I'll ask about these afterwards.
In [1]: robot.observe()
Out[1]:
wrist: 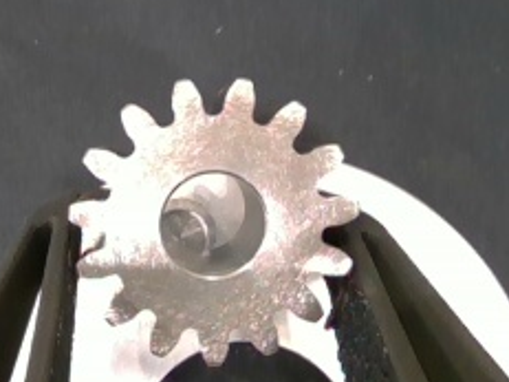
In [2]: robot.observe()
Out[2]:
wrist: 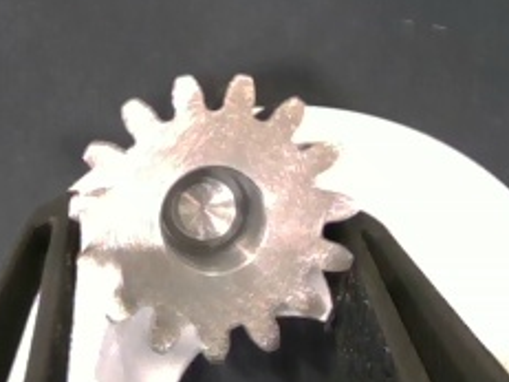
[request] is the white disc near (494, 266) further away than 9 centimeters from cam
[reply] Yes
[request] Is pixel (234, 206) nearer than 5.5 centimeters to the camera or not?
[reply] No
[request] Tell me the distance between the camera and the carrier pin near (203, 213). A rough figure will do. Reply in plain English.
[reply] About 11 centimeters from the camera.
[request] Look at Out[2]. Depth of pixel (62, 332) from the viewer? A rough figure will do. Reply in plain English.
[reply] Depth: 9 centimeters.
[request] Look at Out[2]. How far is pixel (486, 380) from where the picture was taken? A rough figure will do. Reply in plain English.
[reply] Around 9 centimeters.
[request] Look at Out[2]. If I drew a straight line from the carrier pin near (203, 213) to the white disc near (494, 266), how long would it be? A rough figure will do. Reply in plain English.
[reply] Close to 8 centimeters.
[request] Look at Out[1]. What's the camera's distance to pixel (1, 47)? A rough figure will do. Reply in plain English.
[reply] Maybe 16 centimeters.
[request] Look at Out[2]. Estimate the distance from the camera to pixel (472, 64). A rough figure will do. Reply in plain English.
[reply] It's about 17 centimeters away.
